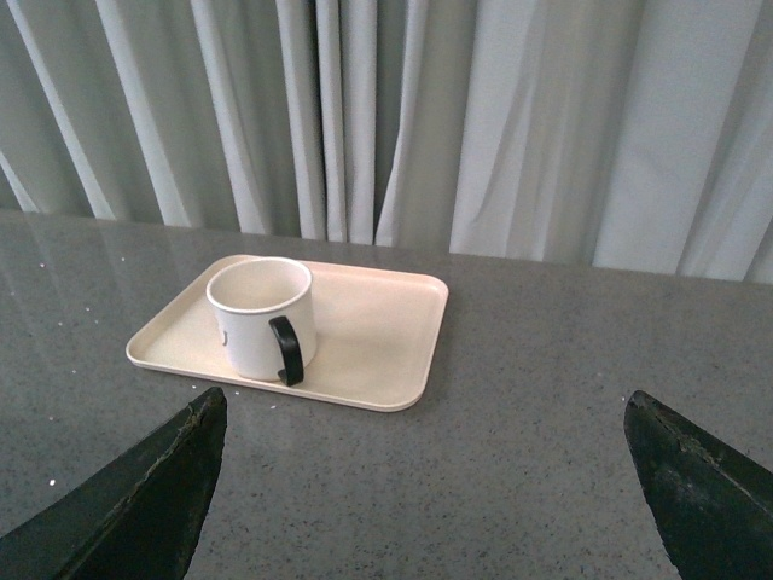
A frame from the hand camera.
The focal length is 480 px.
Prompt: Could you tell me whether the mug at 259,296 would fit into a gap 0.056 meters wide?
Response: No.

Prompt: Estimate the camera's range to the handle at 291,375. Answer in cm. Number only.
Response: 40.8

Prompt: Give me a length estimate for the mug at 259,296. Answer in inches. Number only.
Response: 4.7

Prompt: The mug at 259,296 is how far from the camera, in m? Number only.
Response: 0.483

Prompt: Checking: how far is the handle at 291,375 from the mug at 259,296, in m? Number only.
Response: 0.111

